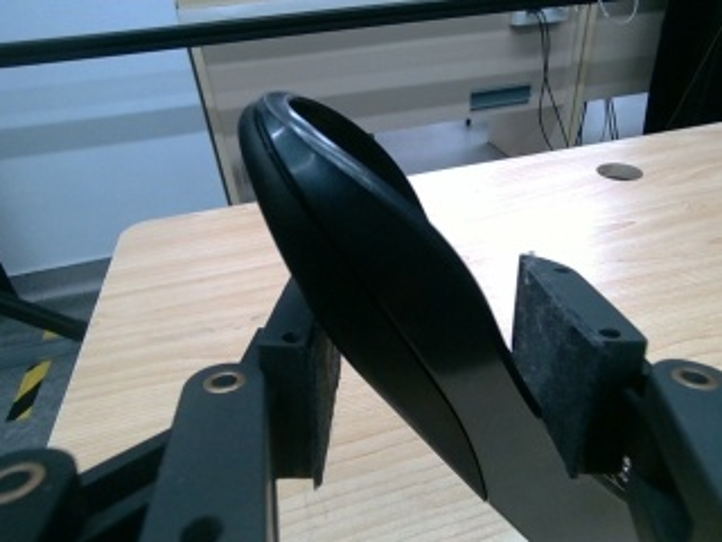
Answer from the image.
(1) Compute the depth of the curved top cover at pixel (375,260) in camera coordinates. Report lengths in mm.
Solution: 69 mm
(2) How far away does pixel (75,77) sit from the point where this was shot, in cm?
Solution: 122.6 cm
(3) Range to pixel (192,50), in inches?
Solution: 51.0 in
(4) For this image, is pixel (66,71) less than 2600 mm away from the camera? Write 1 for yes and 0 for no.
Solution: 1
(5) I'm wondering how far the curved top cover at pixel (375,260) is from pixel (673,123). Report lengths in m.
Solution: 1.682 m
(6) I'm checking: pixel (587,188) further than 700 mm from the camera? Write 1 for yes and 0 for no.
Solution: 0
